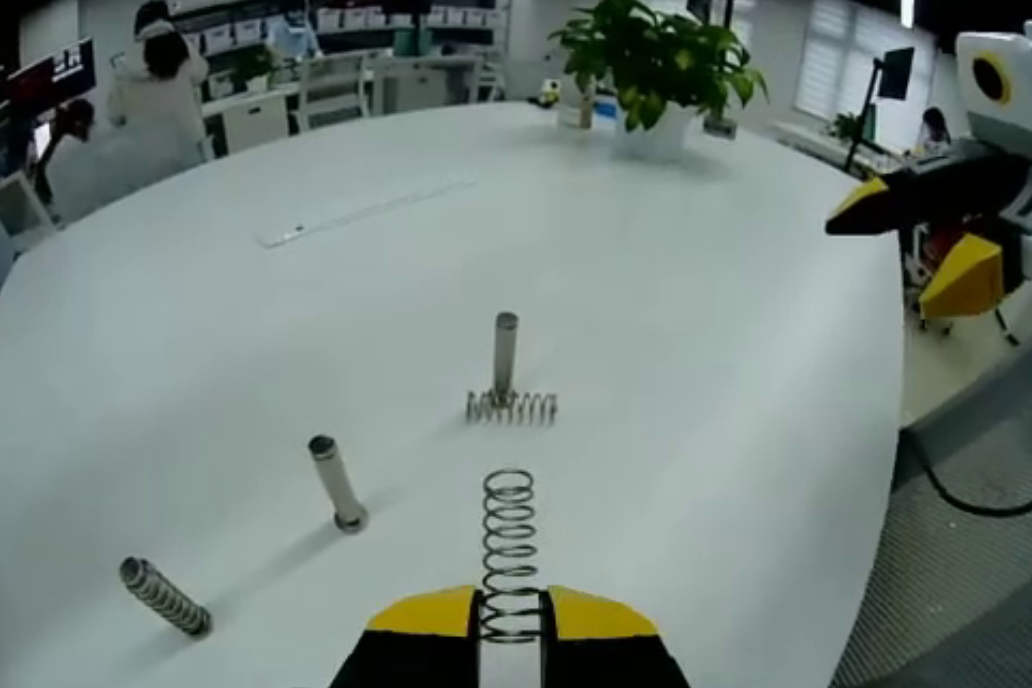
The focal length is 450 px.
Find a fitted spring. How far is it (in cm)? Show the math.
Pixel: (483, 406)
Edges: (466, 406), (556, 409)
Apparent size = sqrt((556 - 466)^2 + (409 - 406)^2) = 90 px
Real size: about 5.3 cm
Distance from the camera = focal length * real size / apparent size = 450 * 5.3 / 90 = 26.5 cm
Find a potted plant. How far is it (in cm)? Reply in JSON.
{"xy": [674, 67], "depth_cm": 60.2}
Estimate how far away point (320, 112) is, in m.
2.336
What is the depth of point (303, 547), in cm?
19.0
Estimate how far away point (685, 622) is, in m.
0.176
